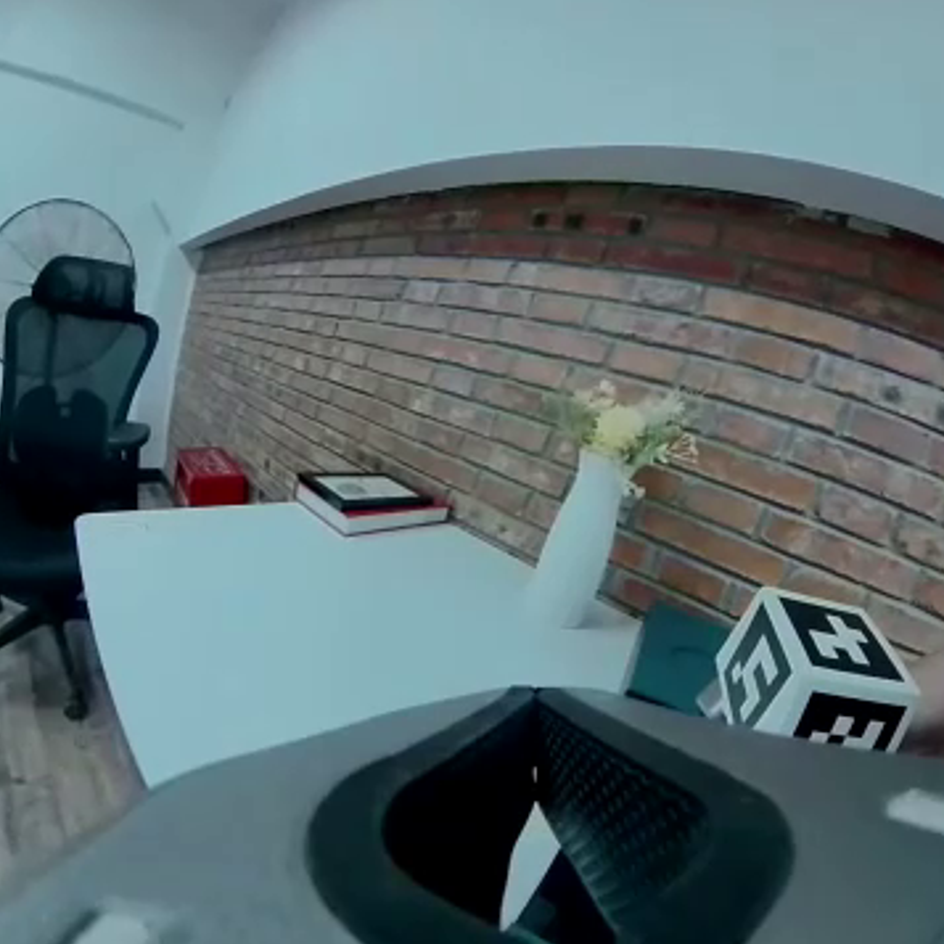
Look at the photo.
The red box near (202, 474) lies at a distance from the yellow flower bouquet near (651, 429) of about 143.8 centimetres.
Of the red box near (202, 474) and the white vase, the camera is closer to the white vase.
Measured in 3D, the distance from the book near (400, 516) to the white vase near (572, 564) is 32.3 centimetres.
